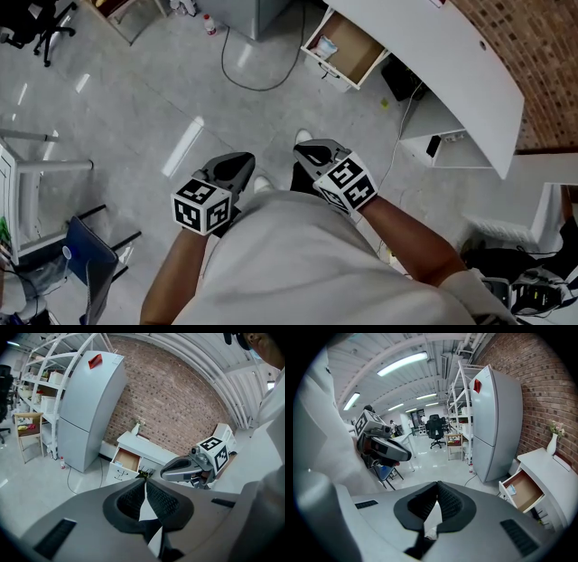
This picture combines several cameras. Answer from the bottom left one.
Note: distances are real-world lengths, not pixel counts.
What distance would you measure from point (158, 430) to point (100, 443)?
1.244 meters

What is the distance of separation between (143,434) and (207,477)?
142.5 centimetres

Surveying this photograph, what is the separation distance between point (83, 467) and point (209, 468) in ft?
4.640

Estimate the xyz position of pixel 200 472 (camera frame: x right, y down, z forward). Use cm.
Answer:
(14.9, 6.8, 15.3)

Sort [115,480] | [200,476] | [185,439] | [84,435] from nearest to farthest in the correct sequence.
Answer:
[200,476] → [84,435] → [115,480] → [185,439]

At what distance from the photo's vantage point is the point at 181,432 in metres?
1.515

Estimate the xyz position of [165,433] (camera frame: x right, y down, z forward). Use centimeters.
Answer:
(50.3, -31.4, 151.5)

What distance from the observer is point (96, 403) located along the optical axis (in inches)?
25.26

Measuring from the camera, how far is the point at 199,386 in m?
1.089

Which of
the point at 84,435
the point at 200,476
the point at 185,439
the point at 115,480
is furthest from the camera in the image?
the point at 185,439

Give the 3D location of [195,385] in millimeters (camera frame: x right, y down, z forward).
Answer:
(1192, -1397, 1085)

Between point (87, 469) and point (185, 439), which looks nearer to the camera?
point (87, 469)

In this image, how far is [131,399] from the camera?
123.2 centimetres

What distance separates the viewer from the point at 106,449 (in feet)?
5.242

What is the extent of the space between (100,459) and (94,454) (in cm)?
31.0

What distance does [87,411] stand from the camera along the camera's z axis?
2.189 feet

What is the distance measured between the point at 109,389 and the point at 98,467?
4.472 feet

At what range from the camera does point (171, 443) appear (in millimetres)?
1609

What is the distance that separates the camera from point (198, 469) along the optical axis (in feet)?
0.486

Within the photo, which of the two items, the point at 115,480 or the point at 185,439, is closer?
the point at 115,480

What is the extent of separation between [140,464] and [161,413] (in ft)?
3.924

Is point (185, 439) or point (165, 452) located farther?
point (185, 439)

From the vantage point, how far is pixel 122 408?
1294mm
